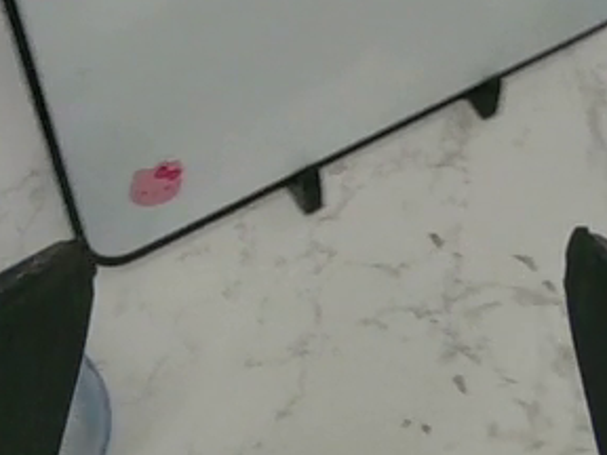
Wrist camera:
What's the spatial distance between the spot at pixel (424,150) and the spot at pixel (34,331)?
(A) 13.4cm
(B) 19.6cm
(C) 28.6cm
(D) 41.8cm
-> D
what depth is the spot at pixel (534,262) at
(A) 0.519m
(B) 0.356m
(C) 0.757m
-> A
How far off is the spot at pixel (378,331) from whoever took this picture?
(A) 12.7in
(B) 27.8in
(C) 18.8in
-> C
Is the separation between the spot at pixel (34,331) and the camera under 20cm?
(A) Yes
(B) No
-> A
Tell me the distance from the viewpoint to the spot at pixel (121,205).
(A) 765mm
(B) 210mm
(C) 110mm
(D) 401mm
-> D
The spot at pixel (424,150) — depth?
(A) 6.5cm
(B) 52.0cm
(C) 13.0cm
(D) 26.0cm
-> B
